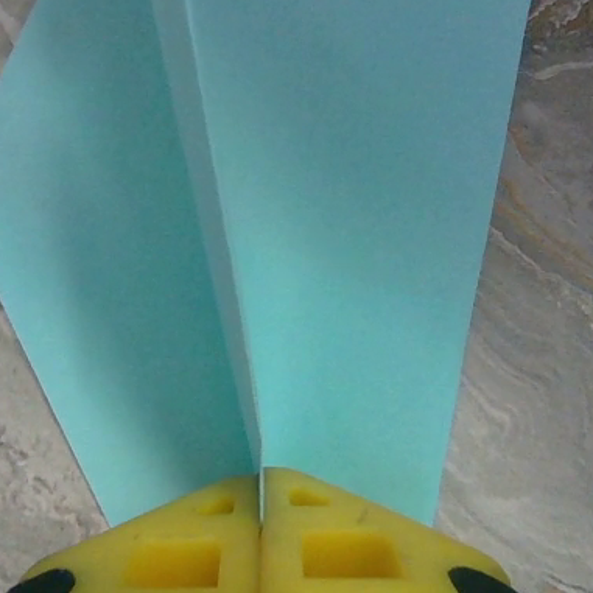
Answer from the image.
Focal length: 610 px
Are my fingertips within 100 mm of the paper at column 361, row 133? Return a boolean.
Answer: True
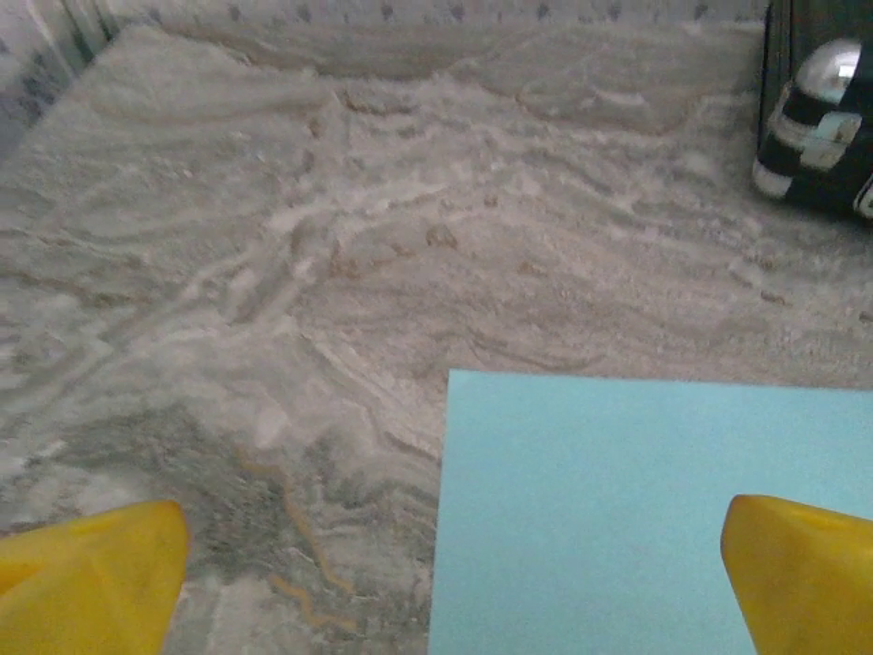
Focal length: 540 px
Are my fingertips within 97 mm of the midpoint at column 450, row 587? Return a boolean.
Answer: True
